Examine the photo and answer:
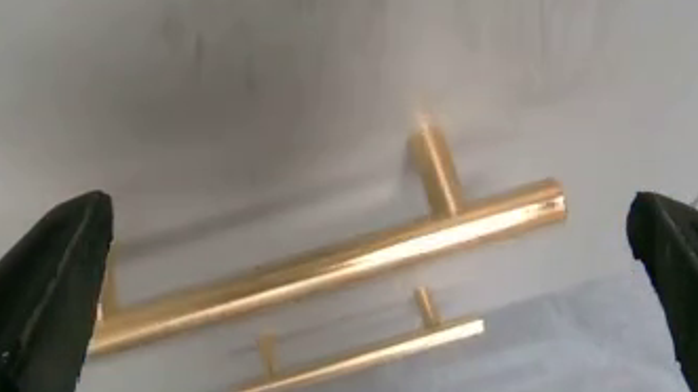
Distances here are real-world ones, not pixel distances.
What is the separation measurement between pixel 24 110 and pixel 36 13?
34 mm

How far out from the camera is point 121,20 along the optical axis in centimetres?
16.3

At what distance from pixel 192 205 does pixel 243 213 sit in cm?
2.3

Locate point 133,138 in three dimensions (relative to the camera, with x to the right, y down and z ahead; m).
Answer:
(-0.064, -0.017, 0.202)

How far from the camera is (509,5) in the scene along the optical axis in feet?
0.659

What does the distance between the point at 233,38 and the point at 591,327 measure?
53.8 cm

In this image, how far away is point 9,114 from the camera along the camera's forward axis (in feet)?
0.582

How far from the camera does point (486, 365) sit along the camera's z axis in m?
0.631

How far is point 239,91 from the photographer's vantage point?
198 mm

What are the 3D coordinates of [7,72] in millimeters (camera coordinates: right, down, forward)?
(-83, -30, 166)

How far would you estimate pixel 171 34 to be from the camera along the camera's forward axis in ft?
0.565

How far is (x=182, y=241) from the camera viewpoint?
0.854 feet

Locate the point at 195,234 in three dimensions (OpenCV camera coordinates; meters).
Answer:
(-0.059, 0.015, 0.259)

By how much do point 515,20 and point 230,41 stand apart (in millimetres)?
85

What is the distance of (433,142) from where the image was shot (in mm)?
247

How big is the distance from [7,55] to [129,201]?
76 mm

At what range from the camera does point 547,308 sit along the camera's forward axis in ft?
2.100
